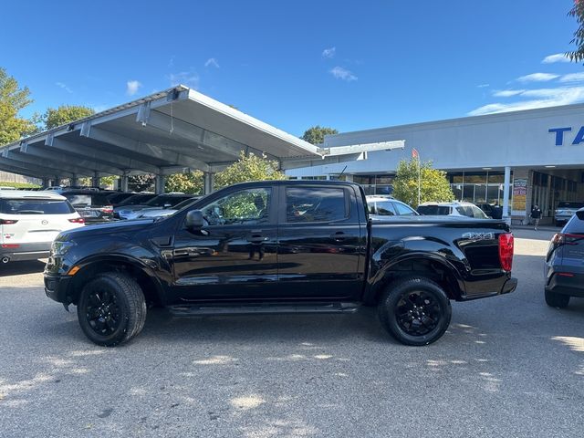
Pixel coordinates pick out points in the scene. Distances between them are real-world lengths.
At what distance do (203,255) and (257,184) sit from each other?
1.06 metres

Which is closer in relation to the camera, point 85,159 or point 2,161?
point 85,159

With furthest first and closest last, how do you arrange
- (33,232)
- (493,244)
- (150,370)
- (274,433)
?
(33,232) → (493,244) → (150,370) → (274,433)

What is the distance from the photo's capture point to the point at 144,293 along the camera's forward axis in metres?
5.16

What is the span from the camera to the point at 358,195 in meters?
5.10

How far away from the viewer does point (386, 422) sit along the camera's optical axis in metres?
3.26

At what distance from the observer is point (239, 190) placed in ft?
16.5

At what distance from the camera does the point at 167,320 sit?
5762 millimetres

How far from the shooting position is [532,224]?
28234 millimetres

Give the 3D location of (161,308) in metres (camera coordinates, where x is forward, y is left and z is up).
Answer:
(6.09, 1.87, -1.29)

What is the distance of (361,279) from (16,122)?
160ft

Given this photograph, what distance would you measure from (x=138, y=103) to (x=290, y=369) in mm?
14819

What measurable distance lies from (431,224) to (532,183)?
1055 inches

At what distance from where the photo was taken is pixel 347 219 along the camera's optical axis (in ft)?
16.3

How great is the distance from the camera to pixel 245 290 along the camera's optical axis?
15.8 ft

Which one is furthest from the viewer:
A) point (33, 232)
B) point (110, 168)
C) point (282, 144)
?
point (110, 168)

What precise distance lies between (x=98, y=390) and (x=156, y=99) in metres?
13.7

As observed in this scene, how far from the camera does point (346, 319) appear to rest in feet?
19.5

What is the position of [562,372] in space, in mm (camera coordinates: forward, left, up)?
(4203, -2683, -1525)

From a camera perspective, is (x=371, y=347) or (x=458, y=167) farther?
(x=458, y=167)

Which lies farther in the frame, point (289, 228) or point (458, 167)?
point (458, 167)

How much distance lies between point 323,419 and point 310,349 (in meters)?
1.46

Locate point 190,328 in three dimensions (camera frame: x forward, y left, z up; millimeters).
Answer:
(5438, 1305, -1411)
